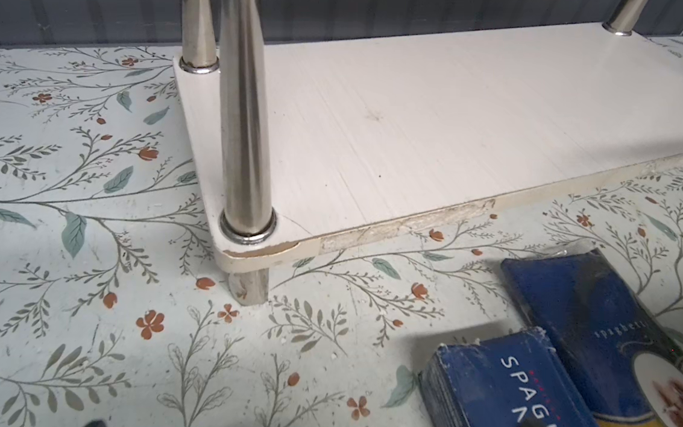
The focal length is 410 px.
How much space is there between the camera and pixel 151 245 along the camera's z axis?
0.270m

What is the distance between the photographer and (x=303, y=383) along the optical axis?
22.9 cm

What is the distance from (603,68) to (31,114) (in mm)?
524

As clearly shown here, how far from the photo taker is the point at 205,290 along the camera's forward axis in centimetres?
25.5

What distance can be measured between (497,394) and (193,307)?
0.175m

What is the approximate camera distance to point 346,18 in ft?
1.775

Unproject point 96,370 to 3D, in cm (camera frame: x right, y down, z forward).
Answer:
(-13.5, 8.0, 21.3)

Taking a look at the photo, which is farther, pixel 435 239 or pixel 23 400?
pixel 435 239

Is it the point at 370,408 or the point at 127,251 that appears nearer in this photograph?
the point at 370,408

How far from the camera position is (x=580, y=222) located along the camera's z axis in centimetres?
35.6

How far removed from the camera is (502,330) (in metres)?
0.276

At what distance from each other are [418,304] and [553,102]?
0.652 ft

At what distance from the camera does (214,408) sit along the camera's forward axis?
21.2 cm

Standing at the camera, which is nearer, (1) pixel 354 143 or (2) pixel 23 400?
(2) pixel 23 400

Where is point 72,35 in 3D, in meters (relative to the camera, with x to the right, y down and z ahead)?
(-0.316, -0.195, 0.450)

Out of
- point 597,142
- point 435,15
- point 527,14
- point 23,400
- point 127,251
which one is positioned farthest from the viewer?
point 527,14

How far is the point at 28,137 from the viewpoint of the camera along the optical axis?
1.041ft

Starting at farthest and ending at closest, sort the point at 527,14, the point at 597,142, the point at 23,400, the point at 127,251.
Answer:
the point at 527,14 → the point at 597,142 → the point at 127,251 → the point at 23,400

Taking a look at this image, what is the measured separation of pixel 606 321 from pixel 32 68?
0.520 metres

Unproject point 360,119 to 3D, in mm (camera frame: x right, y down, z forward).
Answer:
(12, -63, 291)

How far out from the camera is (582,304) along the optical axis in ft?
0.876

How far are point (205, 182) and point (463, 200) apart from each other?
153 mm

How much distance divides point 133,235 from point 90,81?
0.201m
